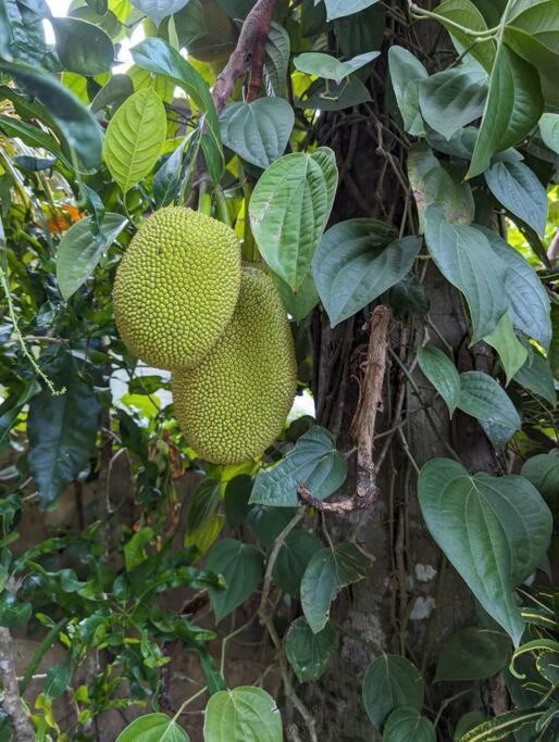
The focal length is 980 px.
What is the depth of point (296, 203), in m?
1.276
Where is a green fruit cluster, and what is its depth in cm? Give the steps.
Pixel: (209, 331)
Edges: (157, 212), (261, 453)
Size in pixels = √((261 - 157)² + (453 - 212)²) = 262 px
Physical size ≈ 38.0 cm
Depth = focal length · physical size / size in pixels = 980 · 38.0 / 262 = 142.1 cm
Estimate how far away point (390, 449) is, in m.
1.648
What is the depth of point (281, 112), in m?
1.423
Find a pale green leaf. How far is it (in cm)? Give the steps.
Pixel: (135, 138)
Edges: (123, 192), (150, 88)
Size in pixels = √((150 - 123)² + (192 - 88)²) = 107 px
Physical size ≈ 14.8 cm
Depth = focal length · physical size / size in pixels = 980 · 14.8 / 107 = 135.6 cm
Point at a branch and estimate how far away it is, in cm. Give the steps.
Pixel: (362, 424)
Edges: (345, 511), (388, 309)
Size in pixels = √((388 - 345)² + (511 - 309)²) = 207 px
Physical size ≈ 30.2 cm
Depth = focal length · physical size / size in pixels = 980 · 30.2 / 207 = 143.0 cm
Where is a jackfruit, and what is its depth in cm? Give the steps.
Pixel: (241, 380)
Edges: (213, 461), (272, 283)
Size in pixels = √((272 - 213)² + (461 - 283)²) = 188 px
Physical size ≈ 28.5 cm
Depth = focal length · physical size / size in pixels = 980 · 28.5 / 188 = 148.6 cm
